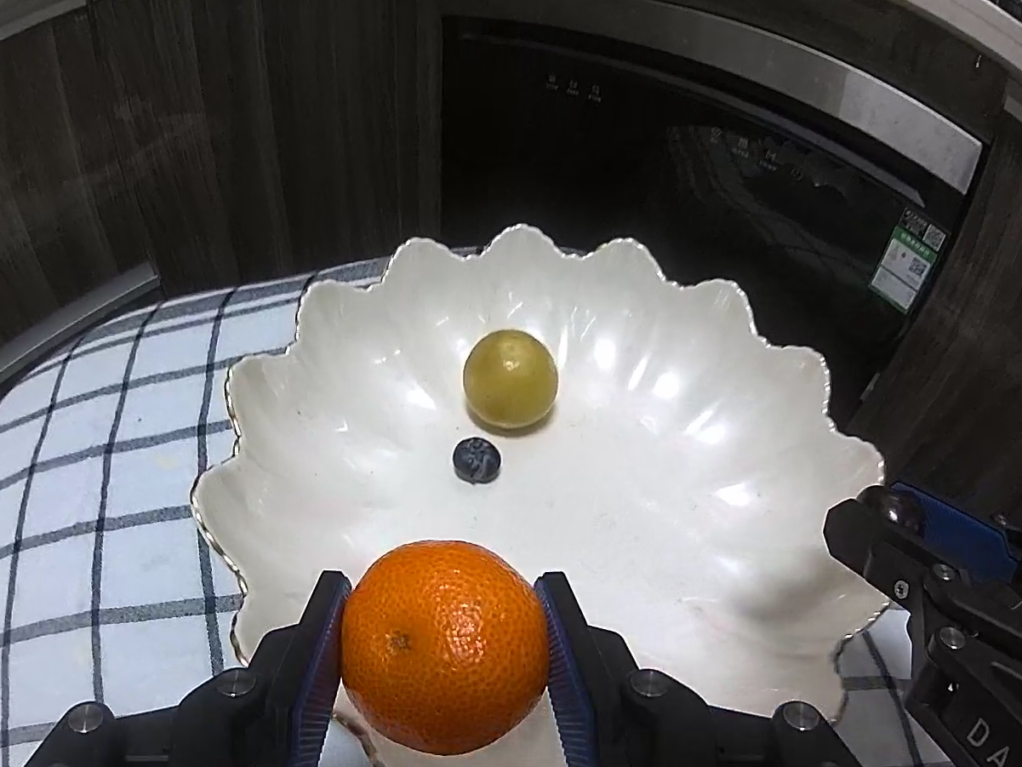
(1) Is the green-yellow round fruit near [511, 370] narrow enough to be grasped by fingers that can open only to 10 cm? Answer in JSON.
Solution: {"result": true}
(2) The blueberry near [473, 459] is the destination. Which way should the white scalloped bowl near [682, 474] be pushed: left or right? Answer in JSON.
Solution: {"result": "left"}
(3) In the photo, does the white scalloped bowl near [682, 474] lie right or left of the checked cloth near [66, 578]? Answer in JSON.
Solution: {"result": "right"}
